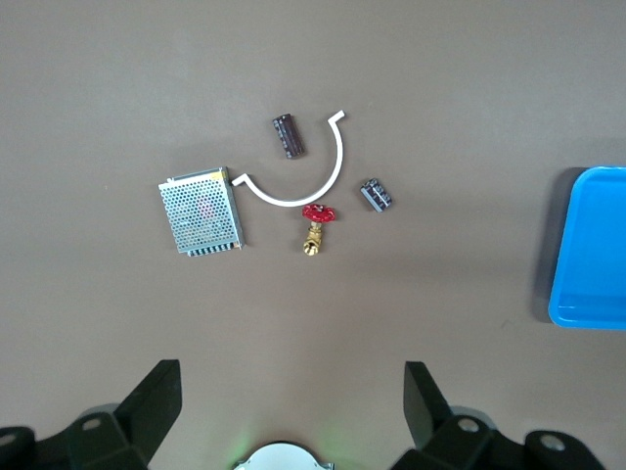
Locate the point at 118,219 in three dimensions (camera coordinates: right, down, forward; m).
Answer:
(-0.324, -0.032, 0.618)

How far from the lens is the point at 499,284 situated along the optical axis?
2.100 feet

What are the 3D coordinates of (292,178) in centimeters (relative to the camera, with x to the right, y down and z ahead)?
(-3.7, -9.6, 60.1)

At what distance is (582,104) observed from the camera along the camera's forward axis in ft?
1.874

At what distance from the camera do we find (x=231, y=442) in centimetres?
72.2

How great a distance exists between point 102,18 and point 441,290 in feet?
2.204

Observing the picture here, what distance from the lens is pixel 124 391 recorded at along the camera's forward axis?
69.6cm

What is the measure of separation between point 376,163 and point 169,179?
32.8 centimetres

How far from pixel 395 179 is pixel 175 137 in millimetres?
350

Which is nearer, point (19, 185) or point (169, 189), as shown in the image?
point (169, 189)

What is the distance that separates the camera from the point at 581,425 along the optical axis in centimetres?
70.5

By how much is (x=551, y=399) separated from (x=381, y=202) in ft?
1.626

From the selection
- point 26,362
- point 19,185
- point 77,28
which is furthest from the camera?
point 26,362

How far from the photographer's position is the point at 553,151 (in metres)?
0.587

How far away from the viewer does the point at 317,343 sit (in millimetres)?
670

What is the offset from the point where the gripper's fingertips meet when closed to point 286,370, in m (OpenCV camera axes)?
(-0.044, 0.175, 0.519)

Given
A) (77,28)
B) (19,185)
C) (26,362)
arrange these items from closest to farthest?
(77,28)
(19,185)
(26,362)

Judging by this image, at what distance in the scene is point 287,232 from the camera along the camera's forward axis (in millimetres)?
622

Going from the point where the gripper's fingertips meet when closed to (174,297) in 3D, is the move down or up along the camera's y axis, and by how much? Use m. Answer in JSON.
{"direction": "down", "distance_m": 0.037}

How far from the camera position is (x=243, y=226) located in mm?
619

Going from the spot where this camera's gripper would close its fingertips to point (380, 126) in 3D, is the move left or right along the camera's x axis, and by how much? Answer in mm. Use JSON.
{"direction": "right", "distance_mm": 108}

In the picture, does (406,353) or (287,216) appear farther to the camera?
(406,353)

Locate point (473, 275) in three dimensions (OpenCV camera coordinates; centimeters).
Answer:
(26.6, 6.1, 63.7)

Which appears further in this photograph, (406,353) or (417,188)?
(406,353)

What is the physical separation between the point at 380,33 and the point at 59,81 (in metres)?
0.487

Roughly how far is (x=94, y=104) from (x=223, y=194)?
24.4 centimetres

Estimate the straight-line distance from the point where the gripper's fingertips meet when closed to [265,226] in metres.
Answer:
0.468
